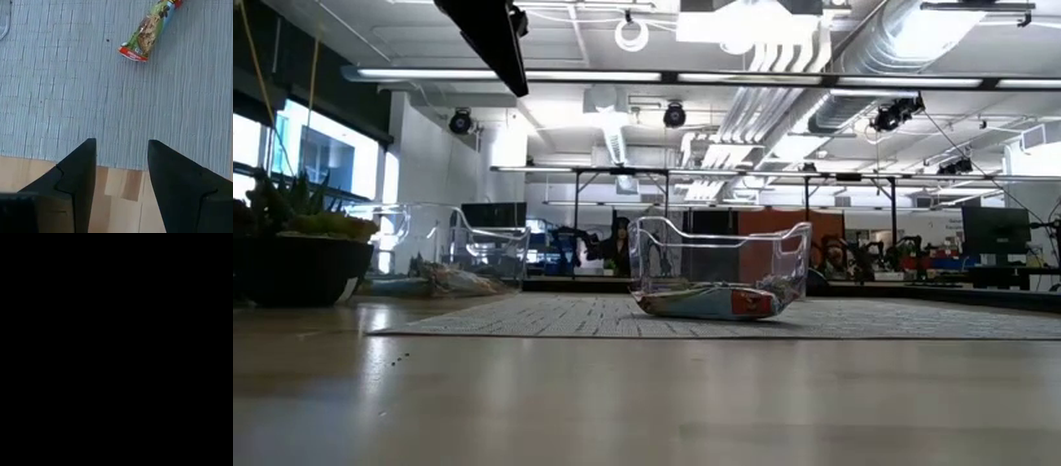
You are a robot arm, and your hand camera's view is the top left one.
Input: What vertical offset, in the gripper frame, lies between the red-ended bar seen at (153,26) and the gripper's approach axis, in mm? Roughly is fine. Leave out the unit. Positive means down.
Output: -64
Input: What forward advance puts the fingertips level with the red-ended bar seen at (153,26), in mm? Roughly is fine. Leave out the unit.
Output: 204
Input: Which way, and how far, should the hand shift sideways to be centered on the red-ended bar seen at (153,26), in mm? Roughly is fine. Leave out the unit. Positive means right.
Output: 50
